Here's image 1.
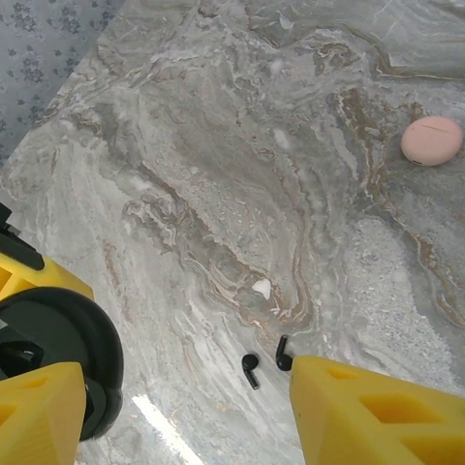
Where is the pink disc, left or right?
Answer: Right.
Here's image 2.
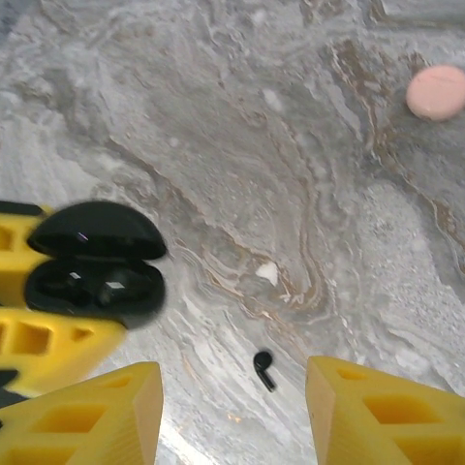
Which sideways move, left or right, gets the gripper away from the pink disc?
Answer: Left.
